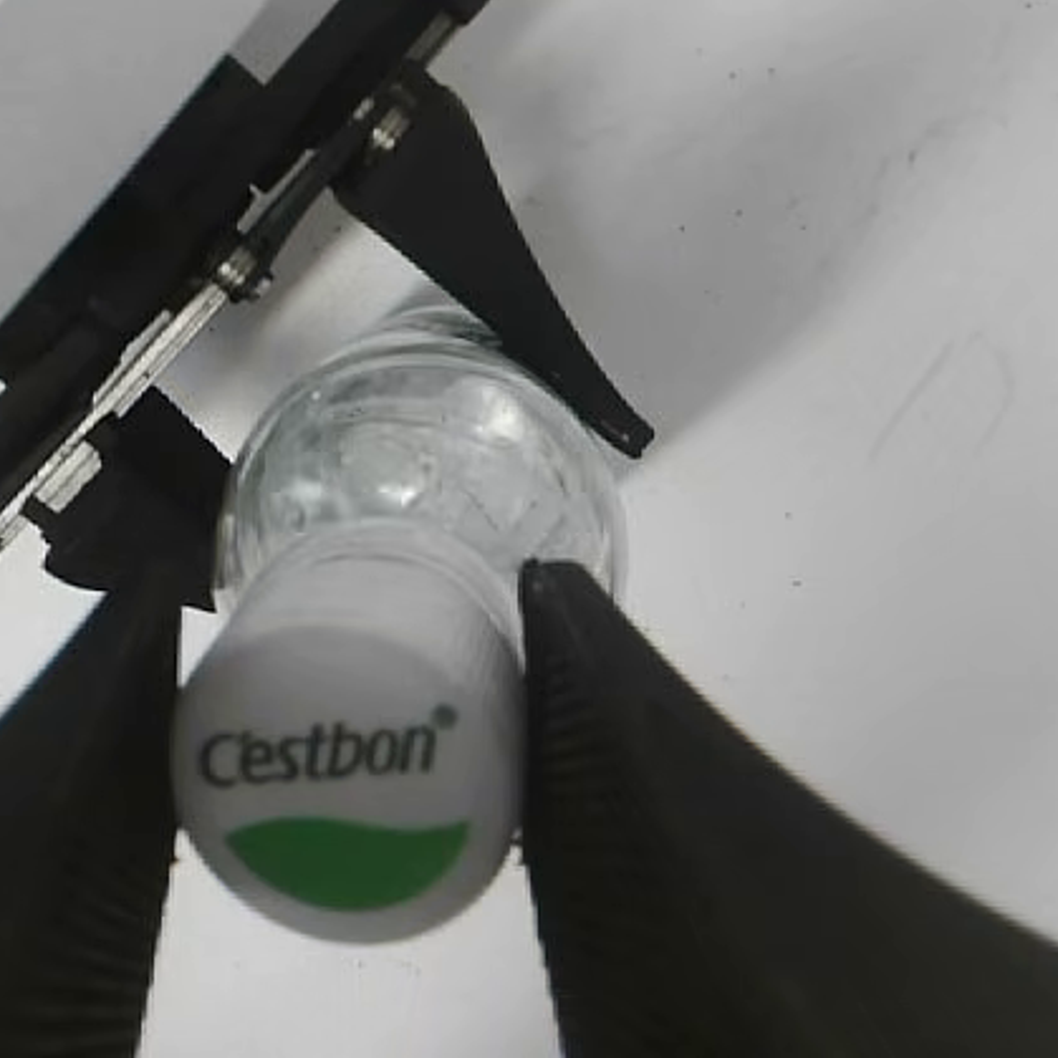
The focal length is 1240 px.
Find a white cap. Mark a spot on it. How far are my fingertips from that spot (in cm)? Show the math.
Where the fingertips would meet: pixel (355, 664), depth: about 12.1 cm
White cap: pixel (347, 761), depth: about 10.2 cm
Forward = object depth - fingertip depth = 10.2 - 12.1 = -1.9 cm
Right of the fingertips: about 0.0 cm
Down from the fingertips: about 0.4 cm
Distance = sqrt(forward^2 + right^2 + down^2) = sqrt((-1.9)^2 + 0.0^2 + 0.4^2) = 1.9 cm
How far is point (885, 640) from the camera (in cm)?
27.3
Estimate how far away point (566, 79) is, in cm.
26.6
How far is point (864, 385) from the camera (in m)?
0.27
